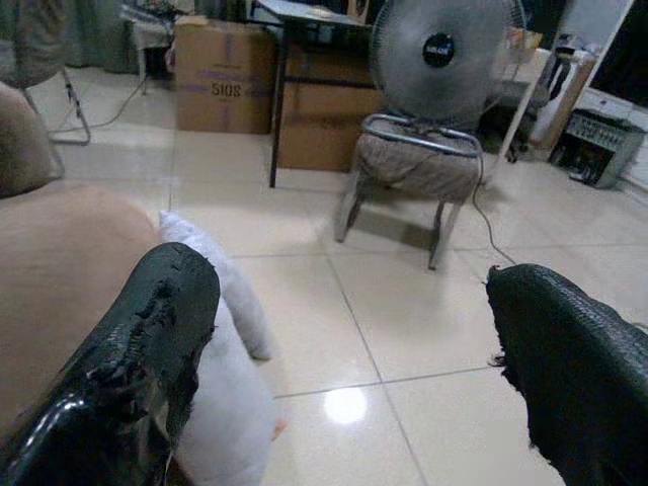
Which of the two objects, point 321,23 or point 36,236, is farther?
point 321,23

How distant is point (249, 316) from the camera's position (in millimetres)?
931

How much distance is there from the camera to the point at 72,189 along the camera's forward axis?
3.013ft

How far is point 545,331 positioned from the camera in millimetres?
78

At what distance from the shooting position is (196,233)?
0.897 metres

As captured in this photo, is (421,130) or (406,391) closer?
(406,391)

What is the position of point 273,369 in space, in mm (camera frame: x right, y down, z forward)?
(-120, 329, 1045)

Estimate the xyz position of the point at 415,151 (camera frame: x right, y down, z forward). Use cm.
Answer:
(29.8, -27.7, 129.9)

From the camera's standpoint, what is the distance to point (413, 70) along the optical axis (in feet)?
4.172

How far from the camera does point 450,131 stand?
147.2cm

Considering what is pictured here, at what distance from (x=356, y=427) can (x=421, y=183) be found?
0.746m

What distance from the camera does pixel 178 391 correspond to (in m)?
0.071

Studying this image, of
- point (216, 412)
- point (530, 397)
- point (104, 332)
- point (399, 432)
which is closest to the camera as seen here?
point (104, 332)

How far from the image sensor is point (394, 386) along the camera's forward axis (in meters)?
1.057

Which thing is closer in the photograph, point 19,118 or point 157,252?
point 157,252

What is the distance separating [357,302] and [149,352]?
1243 mm

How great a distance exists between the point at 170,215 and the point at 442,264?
0.993 m

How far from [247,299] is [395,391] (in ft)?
1.479

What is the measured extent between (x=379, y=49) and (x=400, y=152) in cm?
34.2

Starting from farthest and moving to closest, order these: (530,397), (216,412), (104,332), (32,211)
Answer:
(32,211), (216,412), (530,397), (104,332)

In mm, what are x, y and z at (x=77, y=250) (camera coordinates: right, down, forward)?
(-419, 20, 711)

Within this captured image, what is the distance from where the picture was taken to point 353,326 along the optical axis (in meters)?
1.204

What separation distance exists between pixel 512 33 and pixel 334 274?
90.5cm
